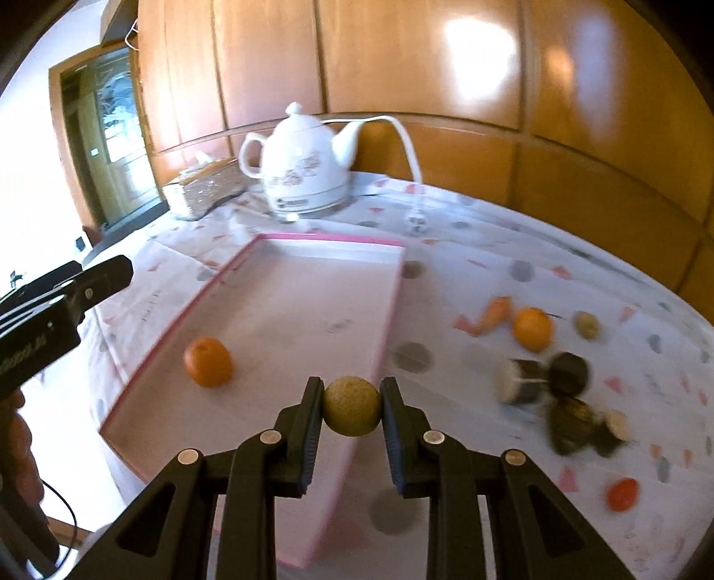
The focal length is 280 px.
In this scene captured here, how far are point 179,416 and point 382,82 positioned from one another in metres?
0.553

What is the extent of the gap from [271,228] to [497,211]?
358mm

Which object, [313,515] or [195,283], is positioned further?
[195,283]

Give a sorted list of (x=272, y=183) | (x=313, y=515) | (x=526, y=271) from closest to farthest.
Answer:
(x=313, y=515)
(x=526, y=271)
(x=272, y=183)

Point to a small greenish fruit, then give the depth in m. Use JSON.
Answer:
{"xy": [586, 325], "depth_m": 0.211}

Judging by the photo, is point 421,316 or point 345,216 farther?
point 345,216

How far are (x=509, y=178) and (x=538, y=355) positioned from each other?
30.5cm

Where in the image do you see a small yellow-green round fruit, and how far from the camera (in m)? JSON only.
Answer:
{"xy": [352, 405], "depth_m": 0.102}

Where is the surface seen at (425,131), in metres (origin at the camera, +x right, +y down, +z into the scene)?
(0.128, -0.305, 0.383)

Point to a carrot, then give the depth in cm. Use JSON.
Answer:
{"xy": [493, 314], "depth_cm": 23.3}

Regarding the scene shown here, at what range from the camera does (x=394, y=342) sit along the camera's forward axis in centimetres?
22.6

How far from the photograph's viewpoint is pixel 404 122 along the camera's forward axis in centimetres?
39.3

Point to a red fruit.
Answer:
(622, 495)

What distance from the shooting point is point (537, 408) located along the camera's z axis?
0.171 m

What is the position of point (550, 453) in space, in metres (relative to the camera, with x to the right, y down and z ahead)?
(0.148, 0.106, 0.142)

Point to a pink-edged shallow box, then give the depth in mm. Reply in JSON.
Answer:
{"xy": [330, 243], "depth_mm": 315}

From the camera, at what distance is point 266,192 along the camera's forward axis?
16.64 inches

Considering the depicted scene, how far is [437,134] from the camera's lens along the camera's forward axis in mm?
375

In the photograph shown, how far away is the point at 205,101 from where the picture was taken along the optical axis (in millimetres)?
586

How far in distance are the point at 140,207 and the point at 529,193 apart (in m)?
4.307

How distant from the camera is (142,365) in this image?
183 mm

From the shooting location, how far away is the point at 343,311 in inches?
10.02
